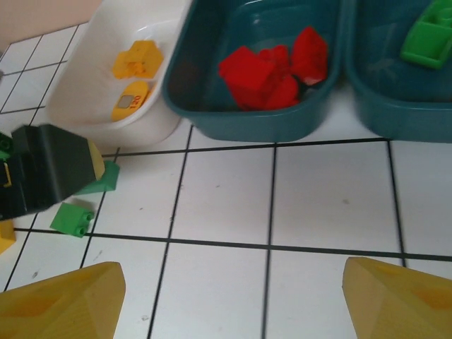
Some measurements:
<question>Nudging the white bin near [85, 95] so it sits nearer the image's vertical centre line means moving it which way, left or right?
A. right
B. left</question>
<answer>A.</answer>
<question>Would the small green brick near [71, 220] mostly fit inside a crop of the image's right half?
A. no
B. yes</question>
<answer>A.</answer>
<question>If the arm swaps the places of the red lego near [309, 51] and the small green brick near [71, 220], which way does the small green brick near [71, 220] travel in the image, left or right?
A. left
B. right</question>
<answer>B.</answer>
